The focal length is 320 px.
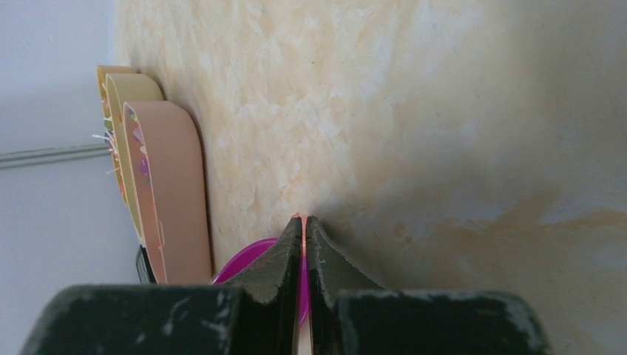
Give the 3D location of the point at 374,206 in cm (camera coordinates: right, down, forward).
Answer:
(2.2, 1.0, 11.8)

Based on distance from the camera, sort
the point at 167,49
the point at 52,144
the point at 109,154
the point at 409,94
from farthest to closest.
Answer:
1. the point at 109,154
2. the point at 52,144
3. the point at 167,49
4. the point at 409,94

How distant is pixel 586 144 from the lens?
0.065 meters

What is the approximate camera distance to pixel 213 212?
0.275m

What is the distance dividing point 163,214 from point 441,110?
0.760 feet

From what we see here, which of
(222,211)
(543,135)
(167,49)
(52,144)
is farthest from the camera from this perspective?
(52,144)

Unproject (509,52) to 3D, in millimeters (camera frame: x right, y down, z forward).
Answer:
(45, -29, 73)

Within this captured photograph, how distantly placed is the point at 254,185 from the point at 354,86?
0.104 meters

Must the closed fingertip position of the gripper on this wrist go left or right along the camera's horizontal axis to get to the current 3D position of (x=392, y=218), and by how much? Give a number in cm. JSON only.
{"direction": "right", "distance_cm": 3.2}

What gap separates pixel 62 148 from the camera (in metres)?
0.867

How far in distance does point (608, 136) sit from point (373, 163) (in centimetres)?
6.4

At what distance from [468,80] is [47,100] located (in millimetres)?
853

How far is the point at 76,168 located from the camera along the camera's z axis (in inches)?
35.50

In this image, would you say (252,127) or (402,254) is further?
(252,127)

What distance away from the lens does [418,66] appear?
0.302 feet

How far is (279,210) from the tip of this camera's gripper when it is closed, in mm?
32

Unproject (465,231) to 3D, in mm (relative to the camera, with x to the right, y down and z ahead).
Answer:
(43, 15, 90)

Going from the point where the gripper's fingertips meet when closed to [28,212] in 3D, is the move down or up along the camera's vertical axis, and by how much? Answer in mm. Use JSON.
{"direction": "down", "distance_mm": 64}

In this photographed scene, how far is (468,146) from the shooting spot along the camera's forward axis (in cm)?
8.5

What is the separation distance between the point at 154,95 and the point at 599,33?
1.122 feet

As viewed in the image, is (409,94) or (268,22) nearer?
(409,94)

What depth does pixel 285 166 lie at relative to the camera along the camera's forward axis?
6.45 inches

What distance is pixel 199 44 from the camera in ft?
0.747

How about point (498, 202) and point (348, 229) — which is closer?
point (498, 202)

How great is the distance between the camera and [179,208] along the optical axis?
0.854 ft

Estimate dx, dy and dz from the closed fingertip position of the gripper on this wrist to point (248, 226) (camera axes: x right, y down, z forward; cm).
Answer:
(-4.0, 1.2, 6.9)

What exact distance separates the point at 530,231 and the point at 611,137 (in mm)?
26
